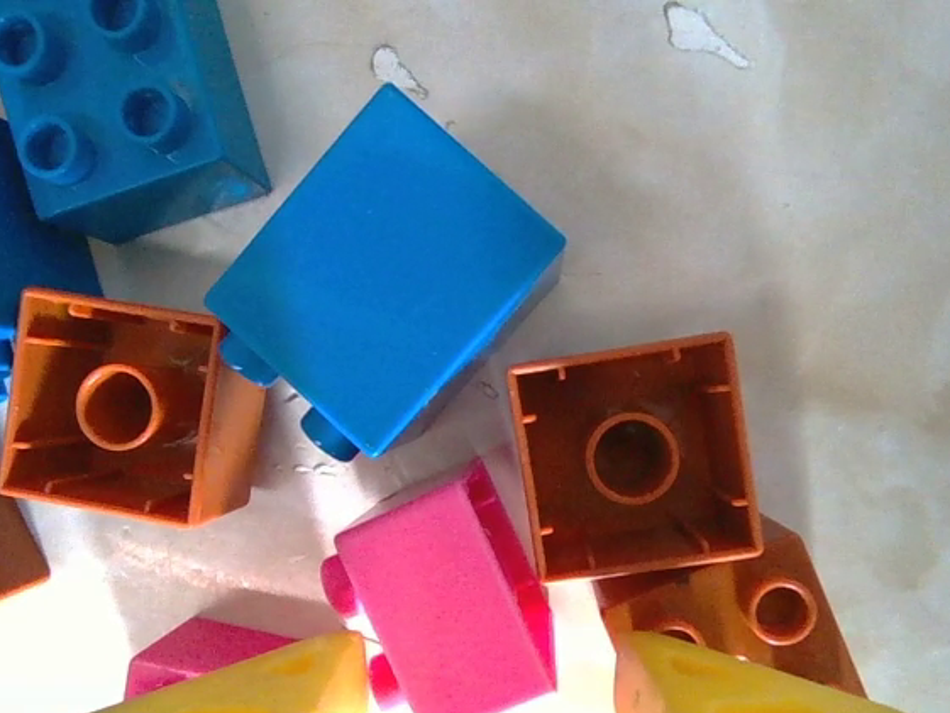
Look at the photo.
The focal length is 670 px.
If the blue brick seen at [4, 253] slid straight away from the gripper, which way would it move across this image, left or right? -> Left.
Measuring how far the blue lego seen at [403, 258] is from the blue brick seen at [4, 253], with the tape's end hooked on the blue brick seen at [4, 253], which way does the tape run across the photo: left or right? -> Right.
